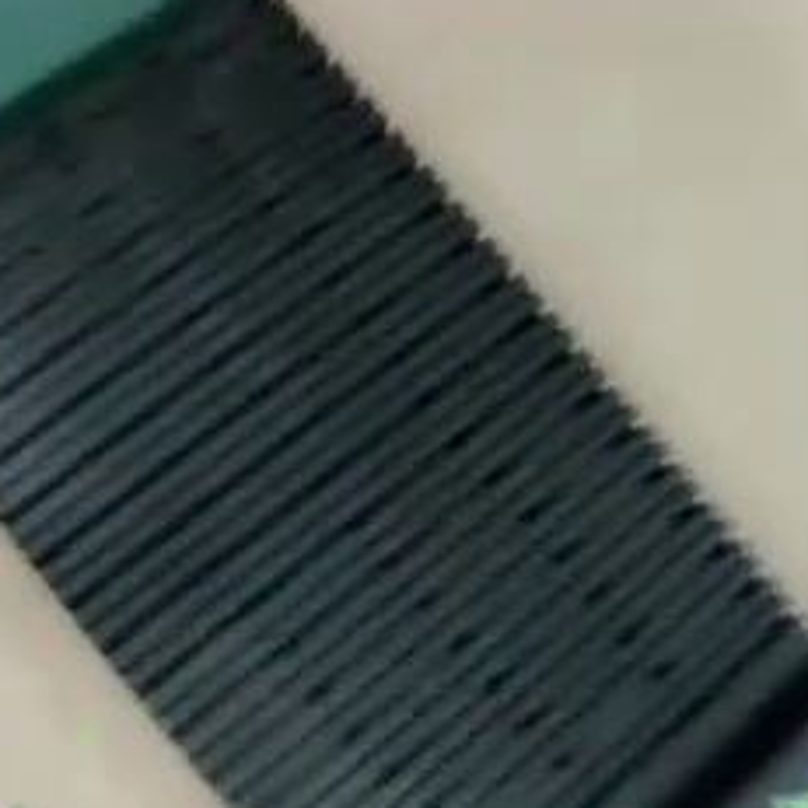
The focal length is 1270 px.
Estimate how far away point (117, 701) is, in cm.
36.7
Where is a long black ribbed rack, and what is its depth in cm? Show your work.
Position in the image: (323, 480)
Edge pixels: (30, 553), (446, 195)
Size in the image = sqrt((446 - 30)^2 + (553 - 195)^2) = 549 px
Actual size ≈ 17.5 cm
Depth = focal length * actual size / size in the image = 1270 * 17.5 / 549 = 40.5 cm
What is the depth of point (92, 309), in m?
0.376
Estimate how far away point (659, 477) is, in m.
0.401
